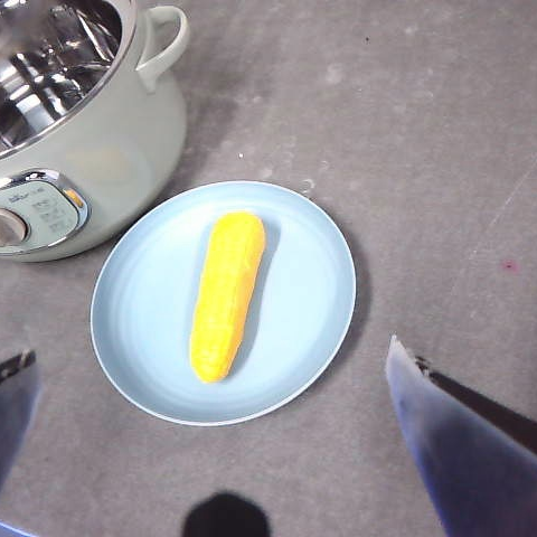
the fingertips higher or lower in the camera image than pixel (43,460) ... higher
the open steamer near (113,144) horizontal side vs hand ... left
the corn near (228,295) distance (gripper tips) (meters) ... 0.213
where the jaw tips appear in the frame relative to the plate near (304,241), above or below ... below
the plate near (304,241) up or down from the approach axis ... down
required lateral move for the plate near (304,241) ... right
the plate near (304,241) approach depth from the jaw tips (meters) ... 0.253
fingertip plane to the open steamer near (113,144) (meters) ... 0.264
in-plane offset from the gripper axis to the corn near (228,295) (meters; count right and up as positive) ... (0.008, -0.072)
